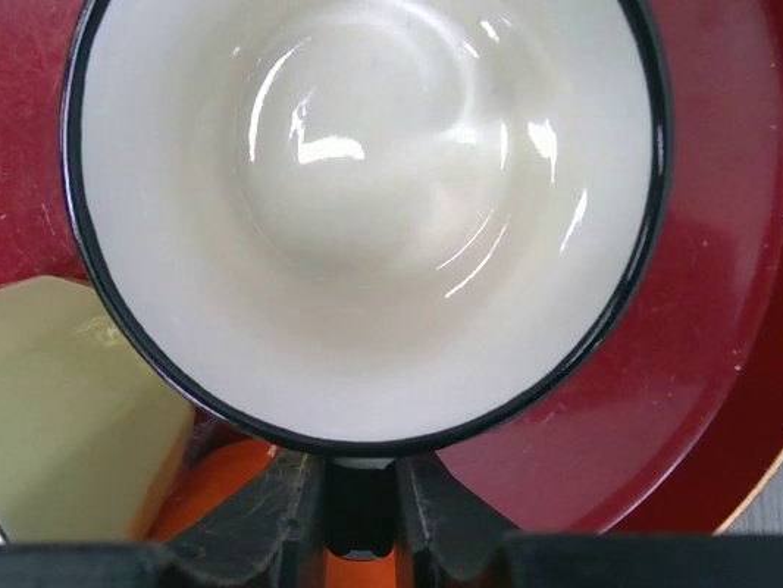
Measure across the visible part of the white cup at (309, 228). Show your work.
Real size ≈ 8.6 cm
Endpoints: (75, 228), (657, 228)
Apparent size = 657 - 75 = 582 px
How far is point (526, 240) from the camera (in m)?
0.114
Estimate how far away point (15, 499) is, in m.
0.105
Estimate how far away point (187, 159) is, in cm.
10.9
